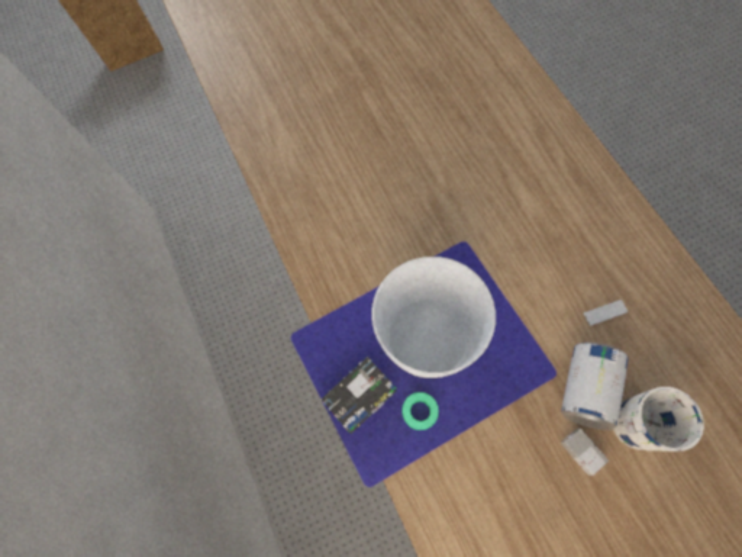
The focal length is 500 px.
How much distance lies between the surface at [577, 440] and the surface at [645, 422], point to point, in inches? ~4.5 inches.
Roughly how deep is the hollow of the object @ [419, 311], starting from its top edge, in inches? ~5.3 inches.
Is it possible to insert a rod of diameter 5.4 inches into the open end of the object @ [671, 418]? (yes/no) No.
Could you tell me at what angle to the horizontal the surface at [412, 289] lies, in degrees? ~81 deg.
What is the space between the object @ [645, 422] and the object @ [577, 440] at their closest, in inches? ~1.5 inches.
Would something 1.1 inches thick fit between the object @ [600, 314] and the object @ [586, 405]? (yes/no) Yes.
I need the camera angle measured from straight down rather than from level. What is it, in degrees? ~20 deg.
